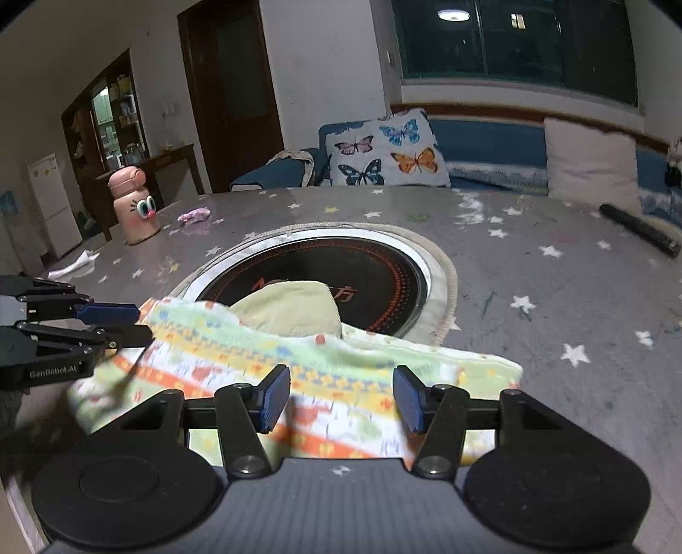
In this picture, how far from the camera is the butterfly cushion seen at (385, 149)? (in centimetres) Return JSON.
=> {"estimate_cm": 151.3}
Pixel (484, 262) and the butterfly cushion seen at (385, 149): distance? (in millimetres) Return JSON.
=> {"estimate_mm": 1416}
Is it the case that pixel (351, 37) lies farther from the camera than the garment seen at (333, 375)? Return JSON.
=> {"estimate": true}
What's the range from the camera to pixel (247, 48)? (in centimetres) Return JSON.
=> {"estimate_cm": 197.6}
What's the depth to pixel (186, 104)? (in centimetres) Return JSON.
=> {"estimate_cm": 221.0}
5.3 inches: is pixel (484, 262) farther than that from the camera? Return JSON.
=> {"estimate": true}
